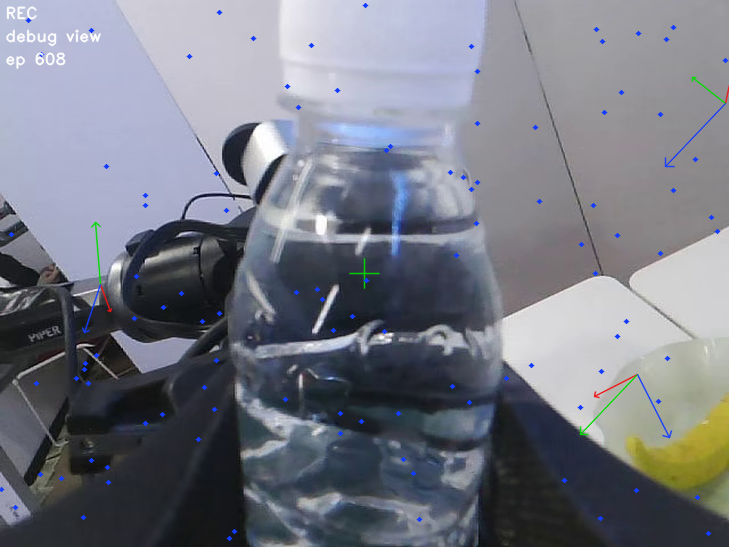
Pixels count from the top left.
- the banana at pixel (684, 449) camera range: 0.52 meters
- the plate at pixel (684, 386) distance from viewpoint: 0.60 meters
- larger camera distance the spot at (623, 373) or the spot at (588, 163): the spot at (588, 163)
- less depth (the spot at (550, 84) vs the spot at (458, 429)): the spot at (458, 429)
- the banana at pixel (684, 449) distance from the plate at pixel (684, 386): 0.10 meters
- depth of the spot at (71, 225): 1.39 meters
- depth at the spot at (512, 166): 1.39 meters
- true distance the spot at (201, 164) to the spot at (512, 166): 0.76 meters
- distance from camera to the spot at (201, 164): 1.36 meters
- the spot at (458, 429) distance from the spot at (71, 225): 1.50 meters
